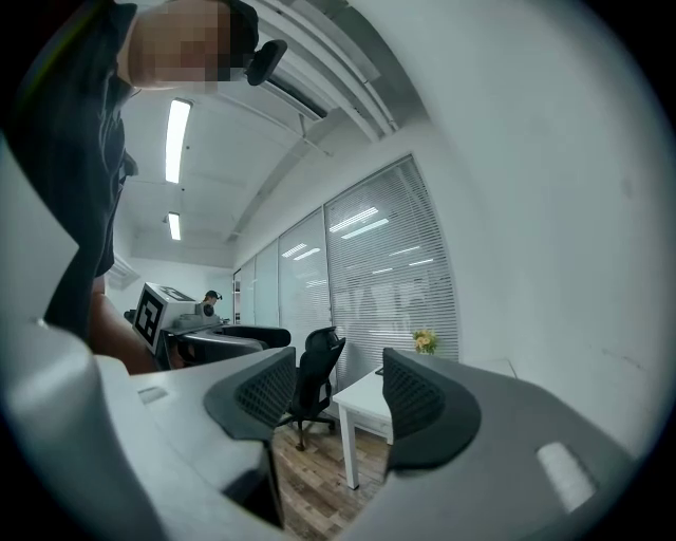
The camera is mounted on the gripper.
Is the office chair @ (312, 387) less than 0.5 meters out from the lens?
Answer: No.
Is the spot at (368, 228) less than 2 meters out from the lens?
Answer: Yes.
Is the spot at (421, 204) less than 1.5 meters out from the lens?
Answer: Yes.
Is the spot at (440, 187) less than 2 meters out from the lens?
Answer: Yes.
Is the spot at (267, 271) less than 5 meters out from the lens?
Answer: Yes.
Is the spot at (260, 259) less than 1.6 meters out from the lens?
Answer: No.
